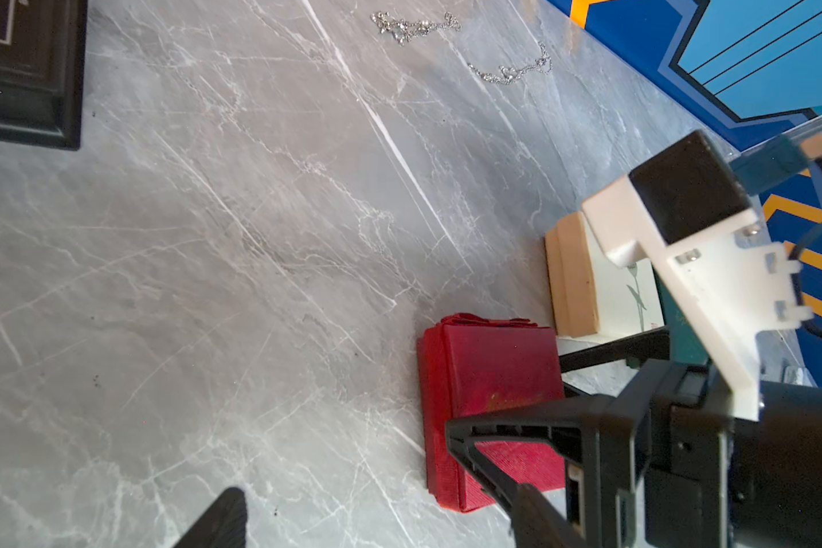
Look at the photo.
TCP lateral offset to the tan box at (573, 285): 141 mm right
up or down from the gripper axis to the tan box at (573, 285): down
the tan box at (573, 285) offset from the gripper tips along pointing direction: 193 mm
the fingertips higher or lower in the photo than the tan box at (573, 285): lower
